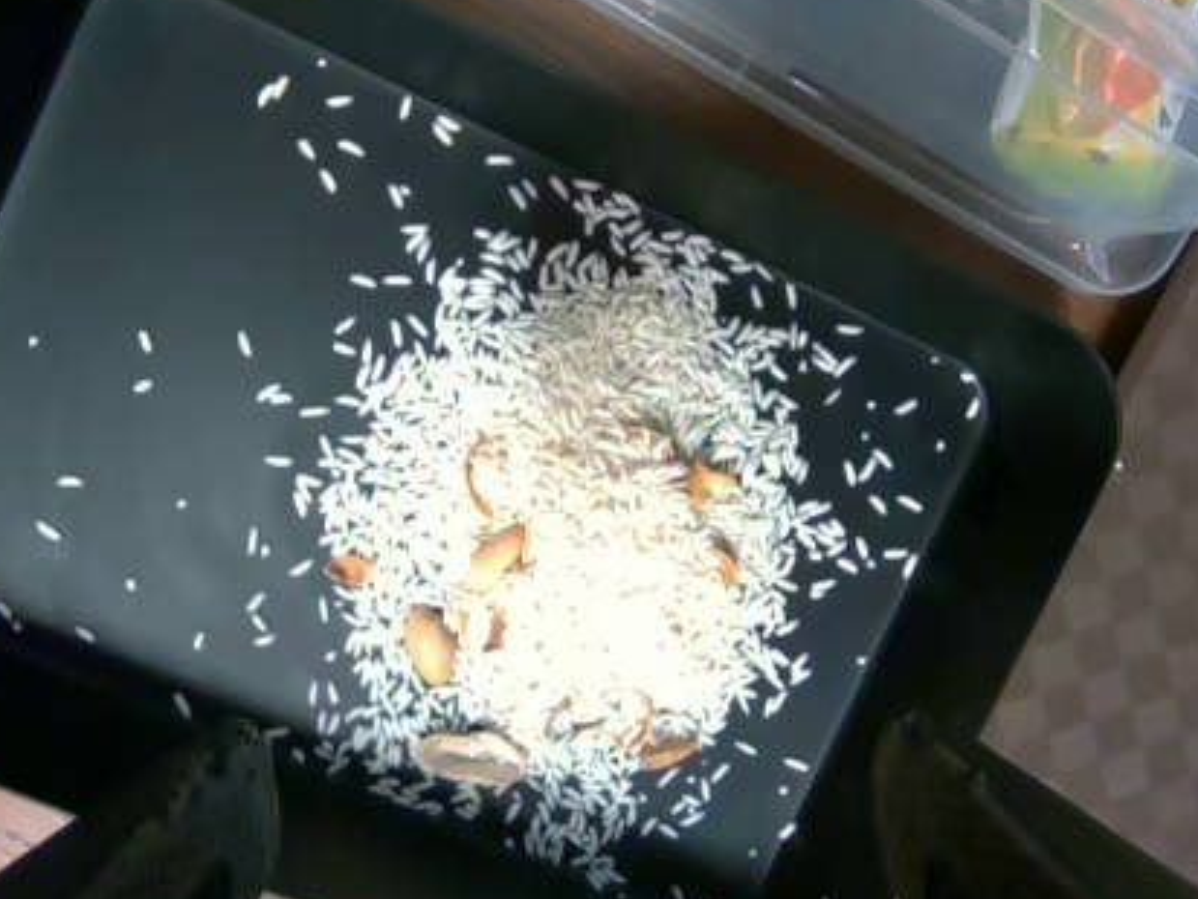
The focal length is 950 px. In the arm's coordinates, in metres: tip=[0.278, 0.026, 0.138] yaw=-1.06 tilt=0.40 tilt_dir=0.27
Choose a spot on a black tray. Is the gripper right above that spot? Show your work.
Black tray: at (36, 717)
Going straight down, the gripper lands at: (508, 530)
Offset right in the picture ≈ -0.112 m
Offset up in the picture ≈ -0.043 m
Picture right, in the arm's axes = (cos(yaw), sin(yaw)) = (cos(-1.06), sin(-1.06)) = (0.489, -0.872)
Picture up, in the arm's axes = (-sin(yaw), cos(yaw)) = (0.872, 0.489)
Move = offset right × picture right + offset up × picture up = -0.112 × (0.489, -0.872) + (-0.043) × (0.872, 0.489) = (-0.092, 0.077) m
Goal = tip + move = (0.278, 0.026) + (-0.092, 0.077) = (0.186, 0.103) m
Distance to move = √((-0.092)² + 0.077²) = 0.120 m
Lined up (within 0.02 m)? 0.120 ≥ 0.02, so no
